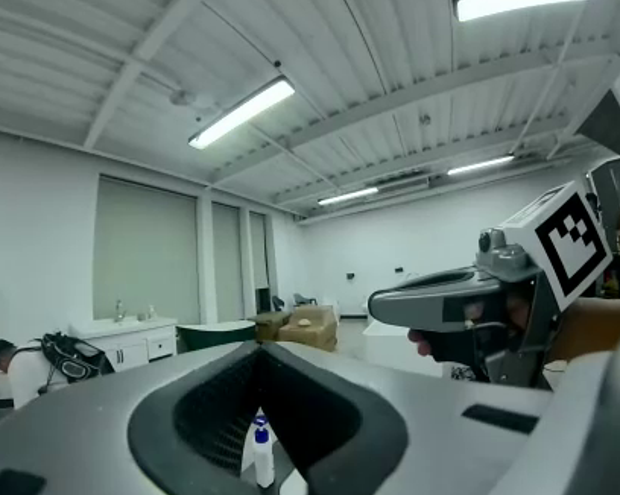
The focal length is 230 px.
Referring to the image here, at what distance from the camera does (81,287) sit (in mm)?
1631

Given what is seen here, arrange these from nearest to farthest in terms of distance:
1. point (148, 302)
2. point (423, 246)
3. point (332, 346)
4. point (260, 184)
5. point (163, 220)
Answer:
1. point (148, 302)
2. point (163, 220)
3. point (332, 346)
4. point (260, 184)
5. point (423, 246)

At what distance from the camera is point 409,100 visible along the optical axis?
6.754 ft

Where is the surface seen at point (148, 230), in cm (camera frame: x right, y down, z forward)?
(-212.6, -21.3, 254.4)

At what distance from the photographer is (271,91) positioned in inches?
58.44

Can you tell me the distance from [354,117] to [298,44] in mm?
1060

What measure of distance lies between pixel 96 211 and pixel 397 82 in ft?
11.808

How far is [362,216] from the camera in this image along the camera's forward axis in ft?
17.277

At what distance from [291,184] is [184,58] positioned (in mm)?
3180

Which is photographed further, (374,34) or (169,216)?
(169,216)

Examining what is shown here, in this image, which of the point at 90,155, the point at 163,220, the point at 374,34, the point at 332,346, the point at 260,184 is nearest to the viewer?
the point at 374,34

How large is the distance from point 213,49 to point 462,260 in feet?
16.961

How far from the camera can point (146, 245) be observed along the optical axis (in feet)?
8.214

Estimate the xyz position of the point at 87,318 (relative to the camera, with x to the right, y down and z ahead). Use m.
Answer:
(-2.264, 0.812, 1.655)

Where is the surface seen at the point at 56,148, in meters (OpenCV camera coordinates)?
(-2.680, -1.076, 1.397)

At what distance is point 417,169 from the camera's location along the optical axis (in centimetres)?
424.4

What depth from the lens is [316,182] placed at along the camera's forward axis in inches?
173.28

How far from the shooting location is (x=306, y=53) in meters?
1.528

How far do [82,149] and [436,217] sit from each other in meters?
5.873

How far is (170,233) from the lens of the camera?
9.410ft

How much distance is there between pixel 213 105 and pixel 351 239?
14.077ft

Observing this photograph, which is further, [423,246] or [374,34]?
[423,246]

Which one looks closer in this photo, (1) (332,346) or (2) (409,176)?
(1) (332,346)
